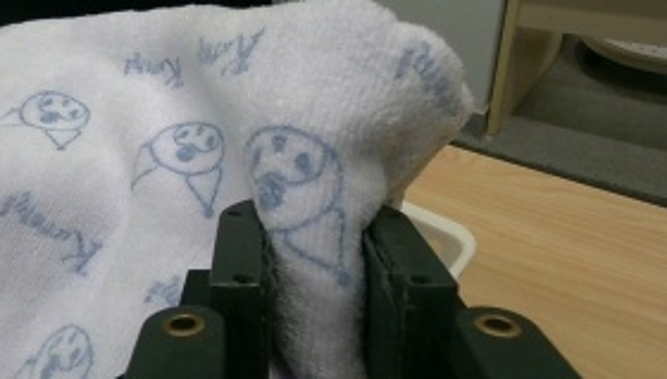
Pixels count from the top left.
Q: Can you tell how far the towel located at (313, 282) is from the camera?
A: roughly 8.8cm
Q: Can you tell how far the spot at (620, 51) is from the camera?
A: roughly 166.0cm
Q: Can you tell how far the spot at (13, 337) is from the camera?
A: roughly 9.2cm
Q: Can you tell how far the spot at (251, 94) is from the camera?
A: roughly 9.6cm
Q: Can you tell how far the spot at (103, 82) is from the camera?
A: roughly 14.4cm
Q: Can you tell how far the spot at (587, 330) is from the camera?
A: roughly 33.4cm
